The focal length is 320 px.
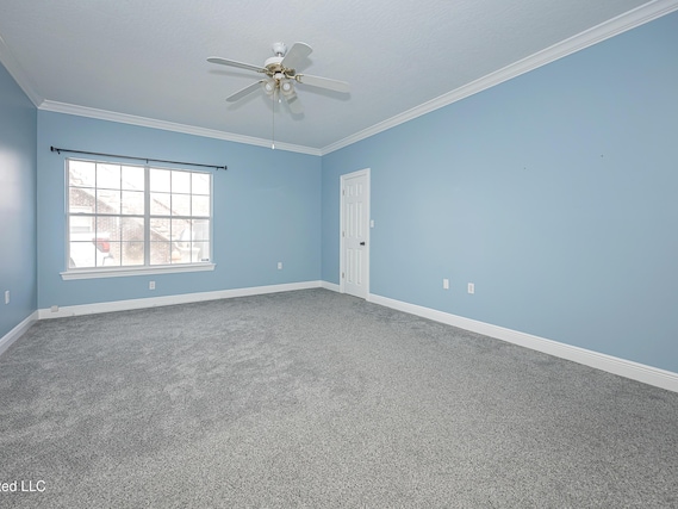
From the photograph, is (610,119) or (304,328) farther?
(304,328)

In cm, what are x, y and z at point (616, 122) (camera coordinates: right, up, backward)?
(210, 101, -254)

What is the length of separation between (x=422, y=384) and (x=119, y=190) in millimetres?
4509

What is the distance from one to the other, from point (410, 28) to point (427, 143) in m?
1.70

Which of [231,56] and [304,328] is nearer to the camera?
[231,56]

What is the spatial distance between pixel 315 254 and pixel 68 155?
12.8 ft

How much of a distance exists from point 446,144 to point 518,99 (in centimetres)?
85

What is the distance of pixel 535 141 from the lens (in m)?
3.02

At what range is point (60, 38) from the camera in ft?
8.31

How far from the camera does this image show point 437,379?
7.88 ft

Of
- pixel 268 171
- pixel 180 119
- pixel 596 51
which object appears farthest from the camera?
pixel 268 171

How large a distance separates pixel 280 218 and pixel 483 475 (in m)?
4.81

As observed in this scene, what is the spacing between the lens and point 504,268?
130 inches

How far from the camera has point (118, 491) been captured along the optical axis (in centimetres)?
127

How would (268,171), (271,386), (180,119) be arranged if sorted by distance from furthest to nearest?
(268,171)
(180,119)
(271,386)

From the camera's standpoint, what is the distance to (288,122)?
14.7ft

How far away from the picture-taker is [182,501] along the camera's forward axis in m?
1.24

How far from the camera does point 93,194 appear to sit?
13.5 ft

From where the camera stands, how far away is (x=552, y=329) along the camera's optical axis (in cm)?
294

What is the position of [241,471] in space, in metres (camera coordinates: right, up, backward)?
(-0.44, -0.98, -1.42)

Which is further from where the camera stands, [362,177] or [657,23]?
[362,177]

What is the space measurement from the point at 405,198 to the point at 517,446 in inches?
127

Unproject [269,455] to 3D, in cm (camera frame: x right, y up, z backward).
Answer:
(-34, -97, -153)
